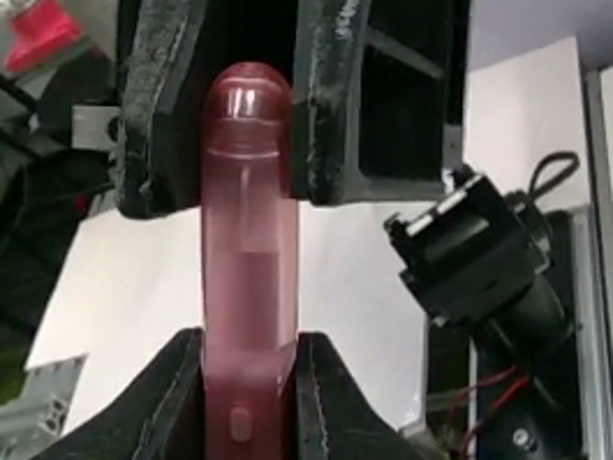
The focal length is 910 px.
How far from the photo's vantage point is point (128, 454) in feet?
0.307

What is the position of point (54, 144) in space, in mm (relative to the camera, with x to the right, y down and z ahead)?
(-848, -287, 3035)

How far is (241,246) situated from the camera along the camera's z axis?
0.123 metres

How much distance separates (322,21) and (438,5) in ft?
0.148

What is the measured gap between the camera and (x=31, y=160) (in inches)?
119.57

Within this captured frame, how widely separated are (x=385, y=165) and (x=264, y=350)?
1.80 inches

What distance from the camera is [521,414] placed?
57.8cm

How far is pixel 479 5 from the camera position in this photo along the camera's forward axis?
77.1 centimetres

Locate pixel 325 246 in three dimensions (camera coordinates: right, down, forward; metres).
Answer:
(0.016, 0.014, 0.797)

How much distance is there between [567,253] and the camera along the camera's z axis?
641 mm

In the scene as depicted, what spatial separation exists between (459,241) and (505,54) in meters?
0.349

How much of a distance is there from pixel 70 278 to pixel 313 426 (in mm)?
937

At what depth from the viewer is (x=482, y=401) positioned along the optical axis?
599 mm

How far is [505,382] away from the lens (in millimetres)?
597

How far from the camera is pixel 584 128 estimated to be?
0.705m

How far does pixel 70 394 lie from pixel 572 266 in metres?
0.491

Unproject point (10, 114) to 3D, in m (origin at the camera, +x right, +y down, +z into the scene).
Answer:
(-0.927, -0.362, 2.821)
